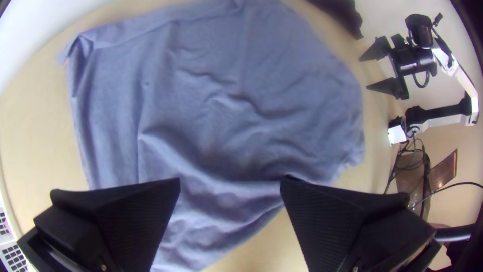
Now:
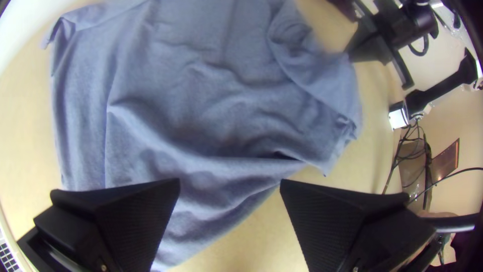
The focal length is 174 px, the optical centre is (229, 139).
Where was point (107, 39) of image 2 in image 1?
[130, 63]
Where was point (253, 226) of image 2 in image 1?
[266, 236]
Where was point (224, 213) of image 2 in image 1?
[244, 226]
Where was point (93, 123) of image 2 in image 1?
[124, 149]
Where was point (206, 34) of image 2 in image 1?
[226, 63]
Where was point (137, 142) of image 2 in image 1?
[169, 167]
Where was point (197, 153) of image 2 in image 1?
[223, 178]
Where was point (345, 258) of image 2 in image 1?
on the gripper
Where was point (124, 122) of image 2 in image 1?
[155, 149]
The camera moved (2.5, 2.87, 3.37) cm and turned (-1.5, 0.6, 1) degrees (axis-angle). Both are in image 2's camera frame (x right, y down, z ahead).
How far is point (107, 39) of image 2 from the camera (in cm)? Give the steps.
Match in image 1: (130, 63)
Lens distortion: too large to triangulate
Estimated depth ≈ 17.7 cm
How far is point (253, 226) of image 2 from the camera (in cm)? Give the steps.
Match in image 1: (266, 236)
Lens distortion: too large to triangulate
Estimated depth ≈ 19.0 cm
